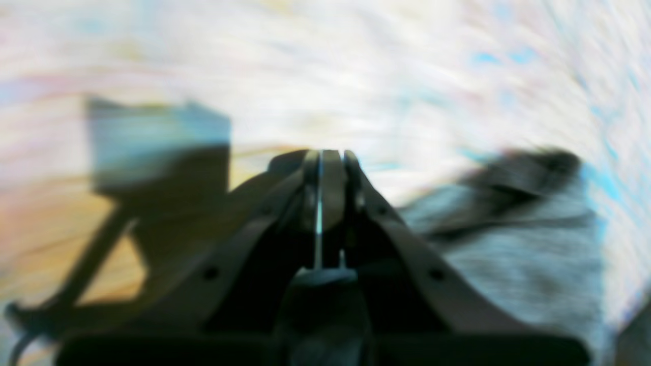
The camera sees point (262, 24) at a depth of 10.8 cm.
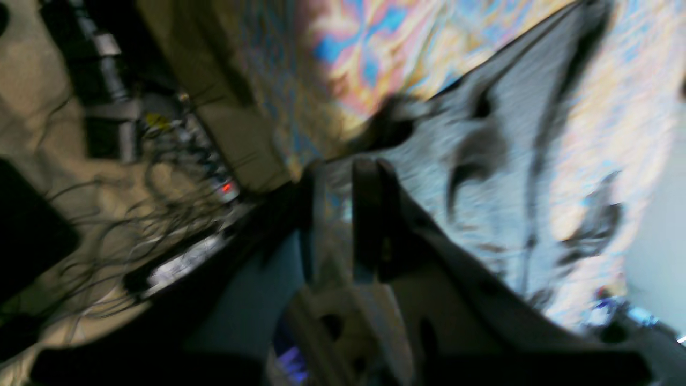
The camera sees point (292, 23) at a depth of 16.3 cm.
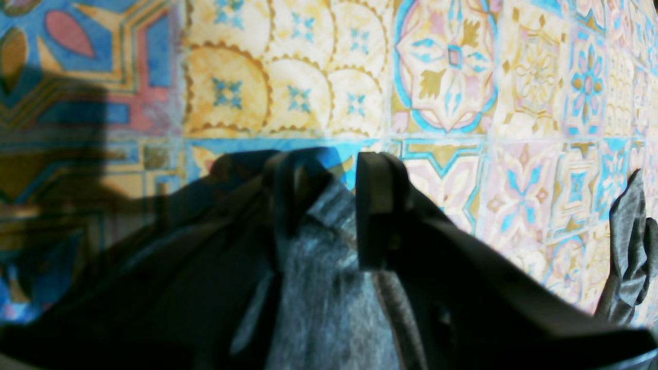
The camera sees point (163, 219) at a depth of 10.0 cm.
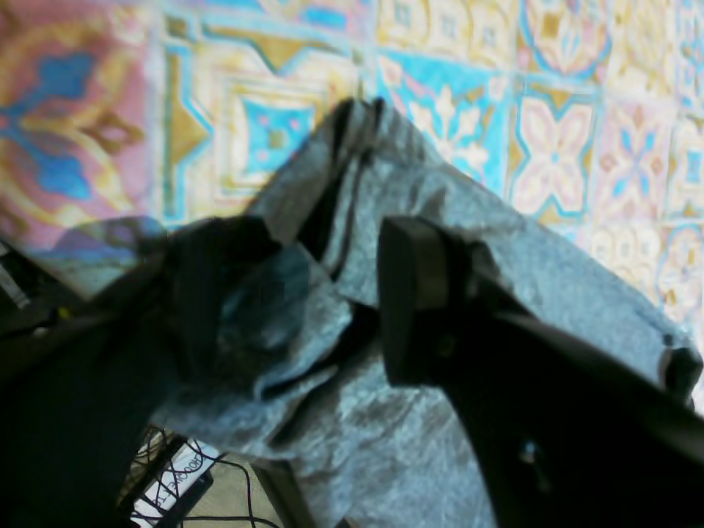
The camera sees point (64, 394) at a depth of 5.7 cm.
